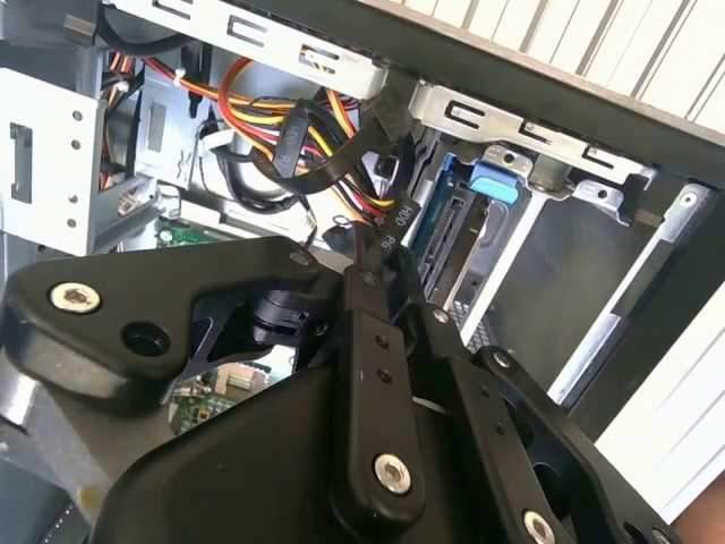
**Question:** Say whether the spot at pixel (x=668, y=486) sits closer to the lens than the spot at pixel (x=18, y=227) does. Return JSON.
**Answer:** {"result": false}

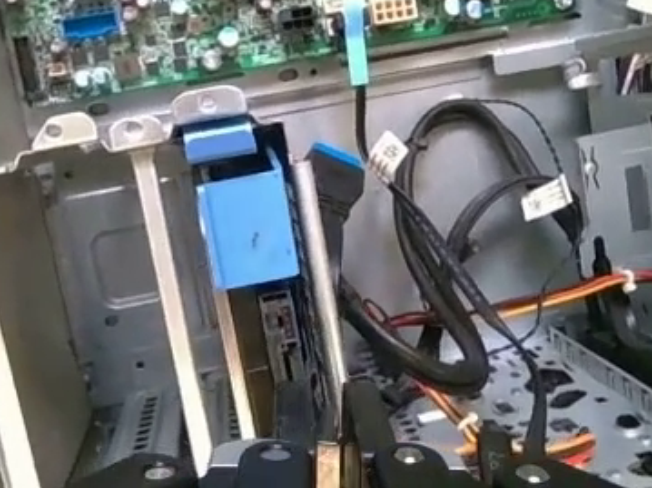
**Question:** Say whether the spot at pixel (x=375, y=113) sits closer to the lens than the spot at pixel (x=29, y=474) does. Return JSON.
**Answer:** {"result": false}

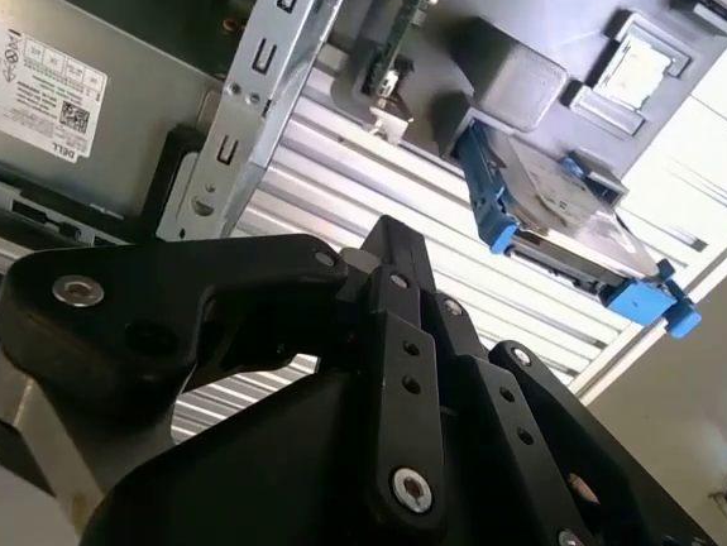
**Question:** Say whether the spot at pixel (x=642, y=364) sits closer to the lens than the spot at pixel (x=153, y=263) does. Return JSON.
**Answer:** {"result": false}

